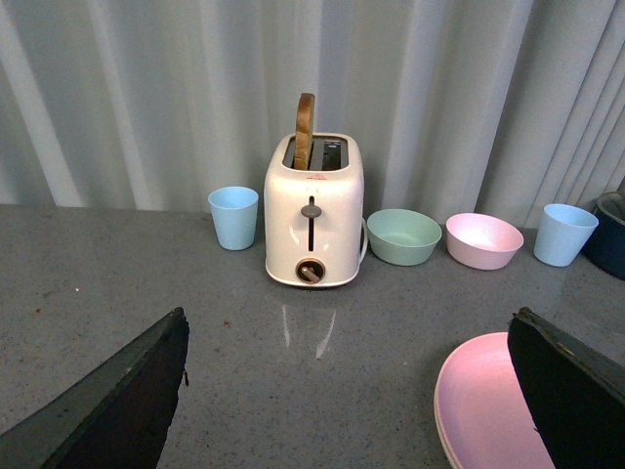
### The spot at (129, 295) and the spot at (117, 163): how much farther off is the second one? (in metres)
0.192 metres

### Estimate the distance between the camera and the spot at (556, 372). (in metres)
0.083 metres

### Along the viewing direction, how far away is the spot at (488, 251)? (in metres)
0.591 metres

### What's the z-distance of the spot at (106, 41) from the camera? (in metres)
0.578 metres

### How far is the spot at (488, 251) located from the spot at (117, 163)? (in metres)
0.670 metres

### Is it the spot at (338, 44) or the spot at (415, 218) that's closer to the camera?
the spot at (338, 44)

